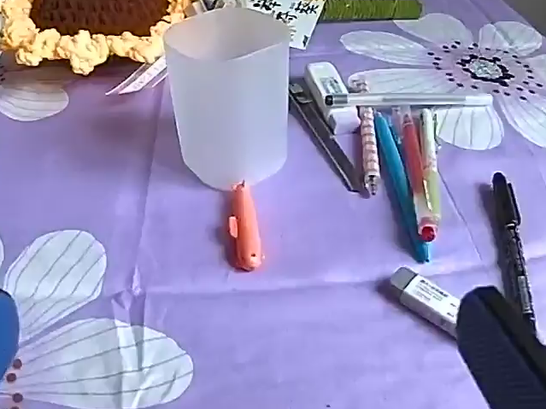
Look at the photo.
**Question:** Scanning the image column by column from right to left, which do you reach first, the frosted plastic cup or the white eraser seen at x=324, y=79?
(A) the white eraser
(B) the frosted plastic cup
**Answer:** A

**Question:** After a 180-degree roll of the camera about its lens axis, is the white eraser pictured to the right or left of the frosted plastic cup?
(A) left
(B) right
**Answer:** A

